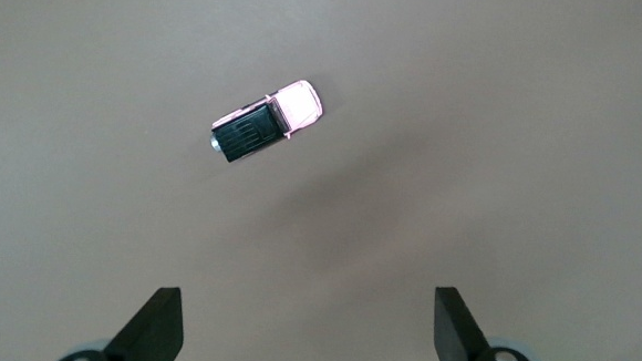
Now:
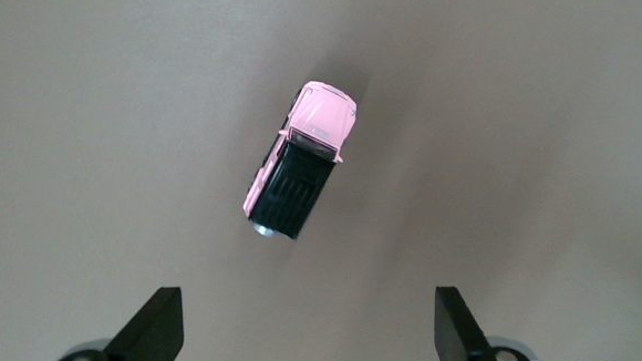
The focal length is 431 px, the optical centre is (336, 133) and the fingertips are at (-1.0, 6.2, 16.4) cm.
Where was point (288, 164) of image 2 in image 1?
[257, 117]
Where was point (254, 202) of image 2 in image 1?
[222, 123]
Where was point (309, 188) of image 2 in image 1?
[258, 139]
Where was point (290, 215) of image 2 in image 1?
[237, 146]
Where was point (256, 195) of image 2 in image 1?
[226, 121]
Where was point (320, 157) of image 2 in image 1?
[278, 126]
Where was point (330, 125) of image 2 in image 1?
[297, 113]
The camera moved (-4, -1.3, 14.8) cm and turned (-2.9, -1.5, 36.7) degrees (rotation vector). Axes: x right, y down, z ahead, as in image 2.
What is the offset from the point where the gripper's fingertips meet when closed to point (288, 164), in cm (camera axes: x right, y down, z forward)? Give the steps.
Match in image 1: (257, 117)
Lens distortion: small
Without the rotation = (257, 117) rotated by (2.9, 1.5, -36.7) degrees = (267, 143)
Parallax in x = 267 - 288 = -21 px
Pixels from centre = 267 - 336 = -69 px
Depth = (focal length · move right - pixels from centre · move ahead) / parallax = (431 · (-4) - (-69) · 14.8) / (-21) = (-1724 - (-1021.2)) / (-21) = -702.8 / (-21) = 33.5 cm
Right of the camera = (x - centre x) · depth / focal length = (288 - 336) · 33.5 / 431 = -3.7 cm
Down from the camera = (y - centre y) · depth / focal length = (164 - 133) · 33.5 / 431 = 2.4 cm
From the fingertips = (right, down, depth) - fingertips = (-3.7, 2.4, 33.5) - (-1.0, 6.2, 16.4) = (-2.7, -3.8, 17.1) cm
If I closed now, would that point be between the fingertips? no
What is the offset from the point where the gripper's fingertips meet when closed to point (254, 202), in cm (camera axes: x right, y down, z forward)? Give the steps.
Match in image 1: (222, 123)
Lens distortion: small
Without the rotation = (222, 123) rotated by (2.9, 1.5, -36.7) degrees = (243, 169)
Parallax in y = 169 - 202 = -33 px
Pixels from centre = 169 - 133 = 36 px
Depth = (focal length · move down - pixels from centre · move ahead) / parallax = (431 · (-1.3) - 36 · 14.8) / (-33) = (-560.3 - 532.8) / (-33) = -1093.1 / (-33) = 33.1 cm
Right of the camera = (x - centre x) · depth / focal length = (254 - 336) · 33.1 / 431 = -6.3 cm
Down from the camera = (y - centre y) · depth / focal length = (202 - 133) · 33.1 / 431 = 5.3 cm
From the fingertips = (right, down, depth) - fingertips = (-6.3, 5.3, 33.1) - (-1.0, 6.2, 16.4) = (-5.3, -0.9, 16.7) cm
If I closed now, would that point be between the fingertips? no
